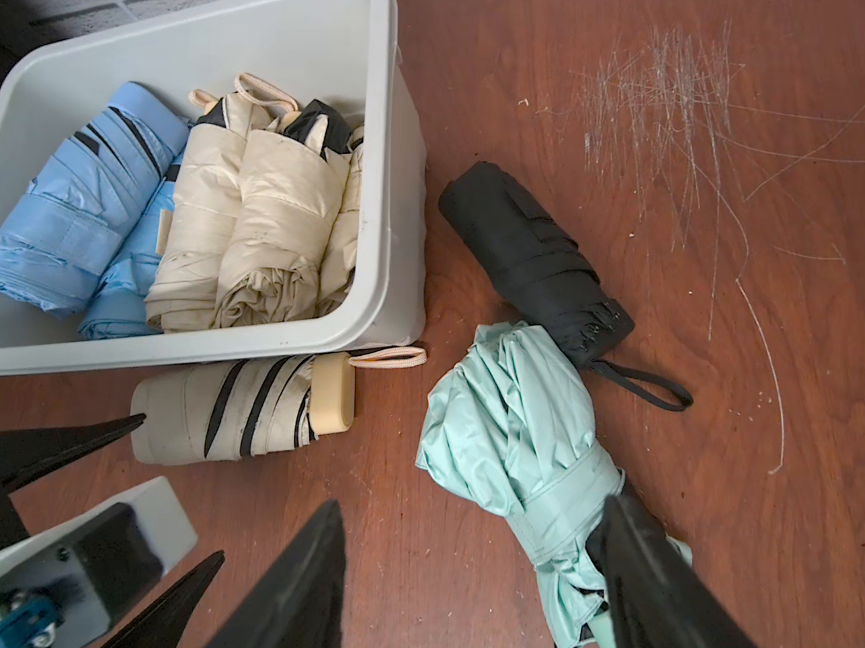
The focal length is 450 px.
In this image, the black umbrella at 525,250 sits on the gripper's right.
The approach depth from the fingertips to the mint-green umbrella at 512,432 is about 5.0 inches.
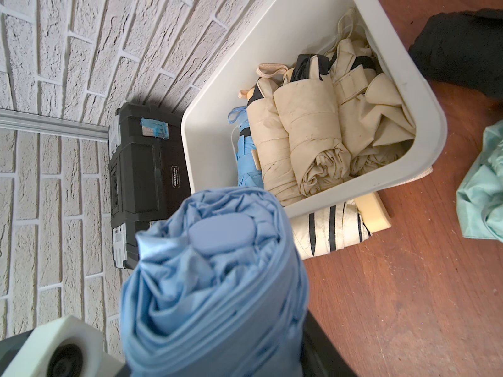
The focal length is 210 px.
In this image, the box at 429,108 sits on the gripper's right.
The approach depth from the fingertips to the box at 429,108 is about 3.0 inches.
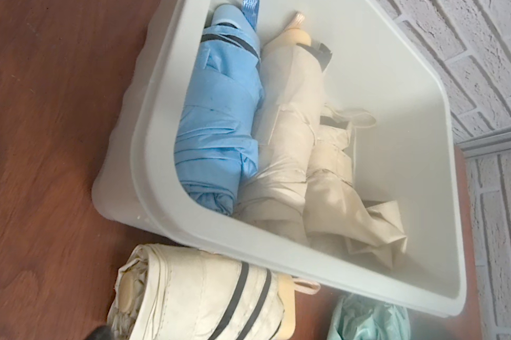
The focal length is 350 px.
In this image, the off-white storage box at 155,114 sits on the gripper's left.
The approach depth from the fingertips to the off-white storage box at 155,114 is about 2.3 inches.
